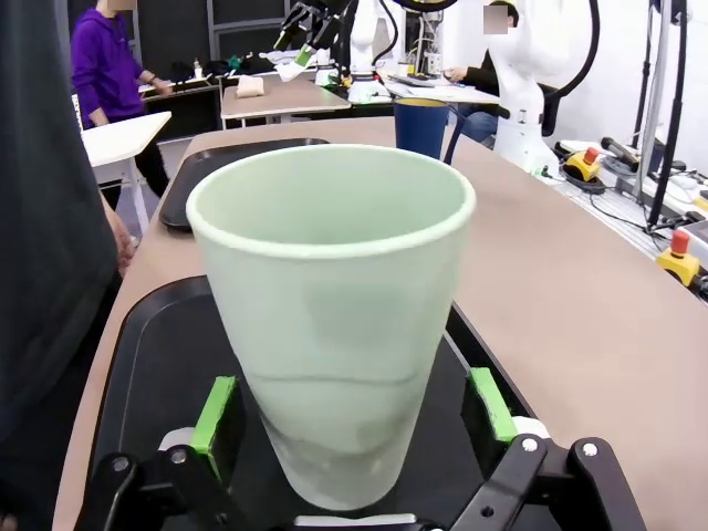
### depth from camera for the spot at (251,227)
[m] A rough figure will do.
0.14 m

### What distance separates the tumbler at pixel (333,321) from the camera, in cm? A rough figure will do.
10 cm

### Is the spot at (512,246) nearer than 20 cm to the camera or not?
No

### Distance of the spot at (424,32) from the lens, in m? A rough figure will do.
3.86 m

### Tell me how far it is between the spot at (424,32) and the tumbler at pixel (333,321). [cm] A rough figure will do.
469 cm

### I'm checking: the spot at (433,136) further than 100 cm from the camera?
No

